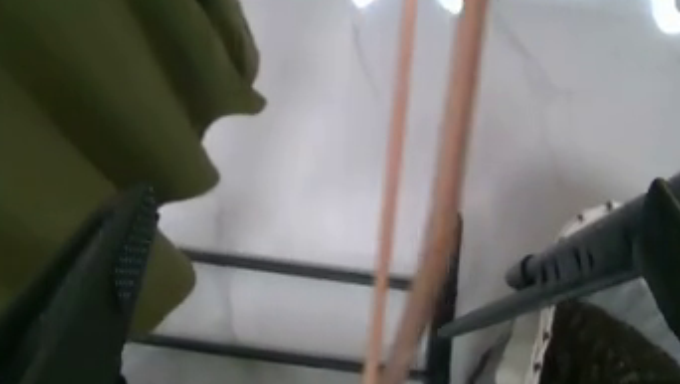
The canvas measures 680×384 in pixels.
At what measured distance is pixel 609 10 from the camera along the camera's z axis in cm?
124.3

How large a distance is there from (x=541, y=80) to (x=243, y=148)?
565 mm

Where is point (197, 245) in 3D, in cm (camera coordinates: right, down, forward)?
(-23.8, 9.0, 108.3)

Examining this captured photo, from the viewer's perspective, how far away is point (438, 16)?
4.023 feet

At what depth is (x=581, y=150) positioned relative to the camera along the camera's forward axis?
3.818 feet

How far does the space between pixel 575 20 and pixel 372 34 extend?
39.3cm

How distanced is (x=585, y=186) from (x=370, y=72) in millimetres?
437

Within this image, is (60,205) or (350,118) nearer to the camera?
(60,205)

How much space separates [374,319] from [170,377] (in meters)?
0.34

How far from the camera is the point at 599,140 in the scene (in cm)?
116.9

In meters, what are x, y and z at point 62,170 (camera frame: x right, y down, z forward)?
(-0.179, -0.014, 0.418)

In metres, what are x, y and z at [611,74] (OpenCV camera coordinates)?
(0.511, -0.221, 1.209)

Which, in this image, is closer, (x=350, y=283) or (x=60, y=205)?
(x=60, y=205)

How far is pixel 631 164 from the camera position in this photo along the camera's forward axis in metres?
1.16

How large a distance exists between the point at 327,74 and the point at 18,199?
33.39 inches

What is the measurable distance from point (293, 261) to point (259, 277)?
0.06m

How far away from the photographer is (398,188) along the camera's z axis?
3.676ft

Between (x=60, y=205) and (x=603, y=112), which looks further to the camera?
(x=603, y=112)

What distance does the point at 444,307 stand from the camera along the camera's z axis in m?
1.05

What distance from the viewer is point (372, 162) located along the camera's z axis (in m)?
1.14

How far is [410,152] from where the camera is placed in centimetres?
115.5
